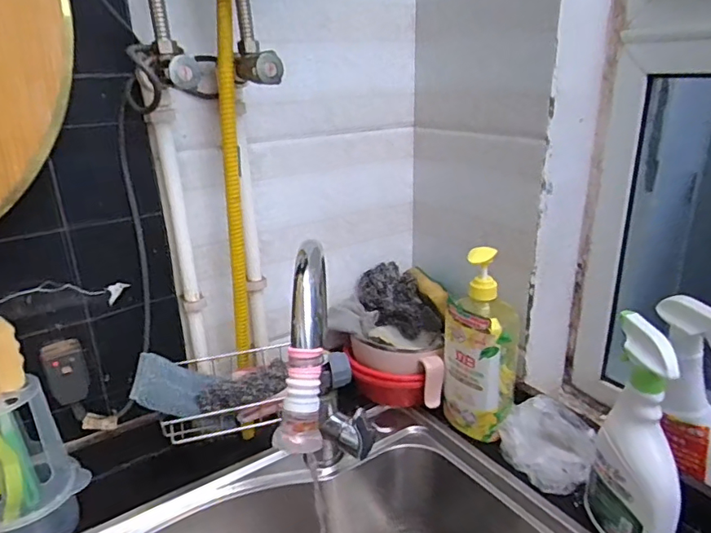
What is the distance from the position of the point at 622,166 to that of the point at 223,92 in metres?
0.51

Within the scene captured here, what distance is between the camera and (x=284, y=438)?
0.43 m

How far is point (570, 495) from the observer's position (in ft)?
2.10

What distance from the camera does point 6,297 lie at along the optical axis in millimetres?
580

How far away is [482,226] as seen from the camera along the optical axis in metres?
0.77

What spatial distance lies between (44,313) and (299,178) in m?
0.37

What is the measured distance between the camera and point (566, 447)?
690 mm

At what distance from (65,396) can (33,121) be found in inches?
12.37

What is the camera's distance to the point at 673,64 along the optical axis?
0.99m

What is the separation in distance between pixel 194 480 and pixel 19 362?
0.26m

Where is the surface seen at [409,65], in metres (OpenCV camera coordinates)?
(0.083, -0.308, 0.803)

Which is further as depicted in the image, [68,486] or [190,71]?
[68,486]

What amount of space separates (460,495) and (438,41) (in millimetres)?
637

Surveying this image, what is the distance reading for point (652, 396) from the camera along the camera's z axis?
51.4 cm

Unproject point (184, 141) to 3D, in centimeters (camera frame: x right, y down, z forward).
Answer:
(-21.1, -15.4, 64.6)

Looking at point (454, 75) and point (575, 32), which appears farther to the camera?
point (454, 75)

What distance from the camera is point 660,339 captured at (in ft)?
1.62

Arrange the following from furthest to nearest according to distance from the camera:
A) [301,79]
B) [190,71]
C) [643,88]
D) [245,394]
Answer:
[301,79], [643,88], [245,394], [190,71]

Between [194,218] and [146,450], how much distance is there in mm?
307

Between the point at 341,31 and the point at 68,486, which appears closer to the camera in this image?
the point at 68,486

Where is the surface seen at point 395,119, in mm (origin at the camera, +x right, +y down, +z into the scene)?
(63, -231, 821)

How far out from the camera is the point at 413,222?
2.943ft

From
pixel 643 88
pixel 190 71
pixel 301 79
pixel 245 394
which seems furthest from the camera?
pixel 301 79
